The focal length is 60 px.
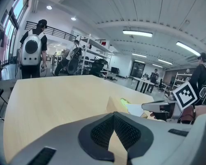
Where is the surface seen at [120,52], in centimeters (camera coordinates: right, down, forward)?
(148.9, -265.6, 497.6)

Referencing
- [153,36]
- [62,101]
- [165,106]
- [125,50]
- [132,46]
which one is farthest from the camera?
[125,50]

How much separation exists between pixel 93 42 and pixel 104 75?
1.988m

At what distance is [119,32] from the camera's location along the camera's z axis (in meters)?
2.618

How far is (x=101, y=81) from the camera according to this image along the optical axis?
2.739ft

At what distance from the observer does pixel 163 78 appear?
4.258m

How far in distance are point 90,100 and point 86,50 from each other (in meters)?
2.220

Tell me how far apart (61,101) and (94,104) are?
175 millimetres

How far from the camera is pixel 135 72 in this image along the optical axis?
4.907 m

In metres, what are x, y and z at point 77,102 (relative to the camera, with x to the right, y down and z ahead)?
(-0.143, 0.111, 0.331)

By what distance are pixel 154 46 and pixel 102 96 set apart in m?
4.270

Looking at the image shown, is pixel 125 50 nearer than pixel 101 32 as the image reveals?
No

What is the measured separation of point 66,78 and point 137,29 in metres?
3.033

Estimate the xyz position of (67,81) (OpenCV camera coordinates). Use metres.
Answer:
(-0.346, -0.009, 0.572)

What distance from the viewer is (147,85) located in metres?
2.383

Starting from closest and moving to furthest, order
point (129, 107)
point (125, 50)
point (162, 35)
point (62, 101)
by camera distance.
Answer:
1. point (129, 107)
2. point (62, 101)
3. point (162, 35)
4. point (125, 50)

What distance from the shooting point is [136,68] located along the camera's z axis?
4.809 meters

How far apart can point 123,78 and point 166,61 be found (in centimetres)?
378.8

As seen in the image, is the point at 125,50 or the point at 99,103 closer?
the point at 99,103

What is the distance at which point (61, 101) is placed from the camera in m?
0.305

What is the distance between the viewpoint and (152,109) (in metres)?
0.164

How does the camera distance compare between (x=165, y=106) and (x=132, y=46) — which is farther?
(x=132, y=46)

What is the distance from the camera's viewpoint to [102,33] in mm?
3005
